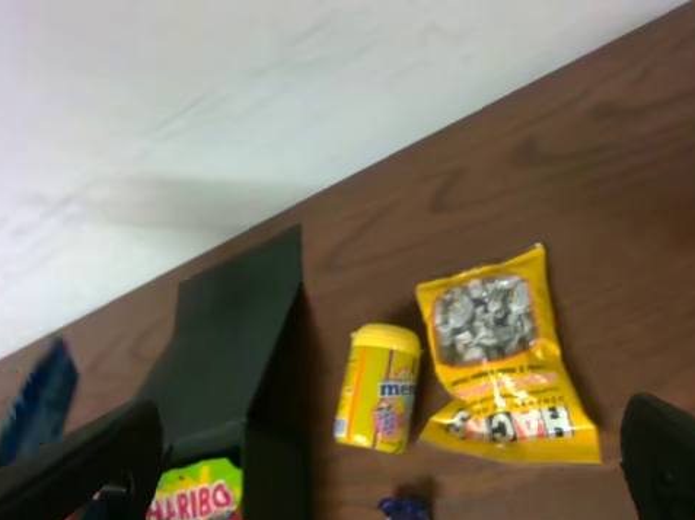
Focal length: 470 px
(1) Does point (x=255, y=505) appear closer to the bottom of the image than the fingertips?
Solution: Yes.
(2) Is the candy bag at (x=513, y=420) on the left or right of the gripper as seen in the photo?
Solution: Right, no doubt.
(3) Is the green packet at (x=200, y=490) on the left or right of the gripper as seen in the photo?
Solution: Left, no doubt.
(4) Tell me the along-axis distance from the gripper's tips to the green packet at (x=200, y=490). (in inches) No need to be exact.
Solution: Approximately 9 inches.
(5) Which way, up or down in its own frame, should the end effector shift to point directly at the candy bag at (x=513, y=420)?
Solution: It's down.
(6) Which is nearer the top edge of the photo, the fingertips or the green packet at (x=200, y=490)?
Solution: The fingertips are closer to the top edge than the green packet at (x=200, y=490).
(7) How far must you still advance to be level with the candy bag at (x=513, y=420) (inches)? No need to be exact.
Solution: 7 inches in the pointing direction.
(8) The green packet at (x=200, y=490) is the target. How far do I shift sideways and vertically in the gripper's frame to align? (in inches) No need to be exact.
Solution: You'd move 7 inches left and 11 inches down.
